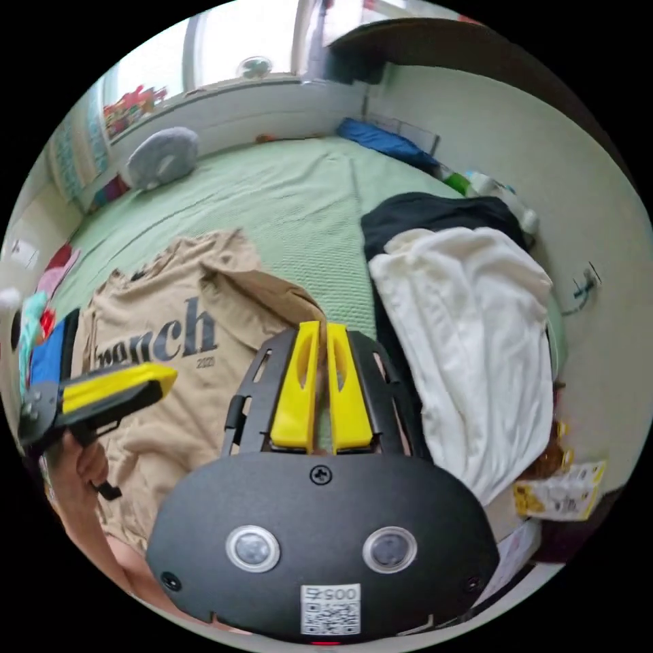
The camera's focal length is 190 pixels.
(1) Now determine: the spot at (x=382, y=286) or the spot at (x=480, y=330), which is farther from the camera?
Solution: spot at (x=382, y=286)
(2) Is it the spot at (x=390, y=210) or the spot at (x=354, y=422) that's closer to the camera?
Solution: spot at (x=354, y=422)
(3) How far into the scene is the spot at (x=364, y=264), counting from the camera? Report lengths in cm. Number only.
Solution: 26.8
